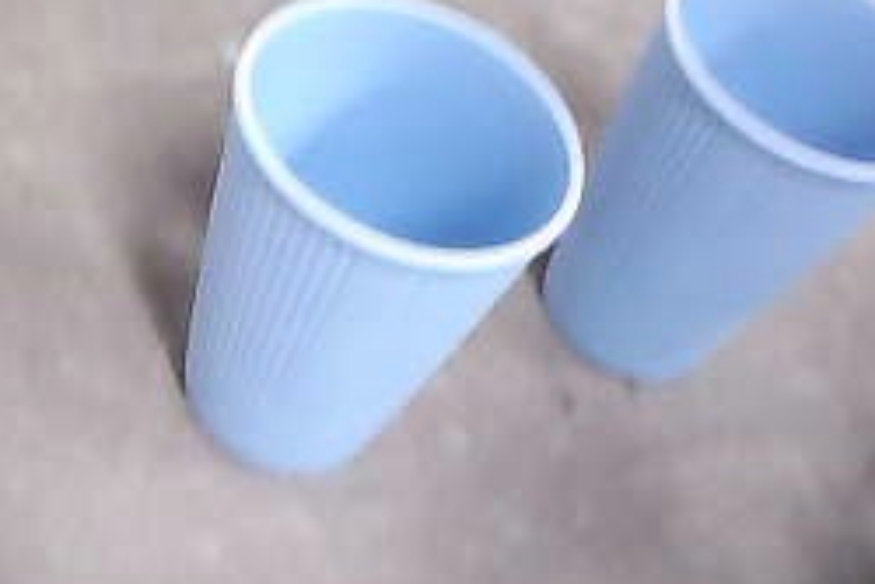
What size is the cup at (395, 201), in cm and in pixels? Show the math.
Physical size ≈ 11.7 cm
Edges: (350, 456), (430, 5)
Size in pixels = √((430 - 350)² + (456 - 5)²) = 458 px
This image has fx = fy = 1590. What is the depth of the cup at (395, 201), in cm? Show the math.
Depth = focal length × physical size / size in pixels = 1590 × 11.7 / 458 = 40.6 cm
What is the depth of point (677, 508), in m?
0.468
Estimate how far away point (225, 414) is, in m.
0.422
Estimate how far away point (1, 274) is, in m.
0.450
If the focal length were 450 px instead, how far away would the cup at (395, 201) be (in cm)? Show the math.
Depth = focal length × physical size / size in pixels = 450 × 11.7 / 458 = 11.5 cm
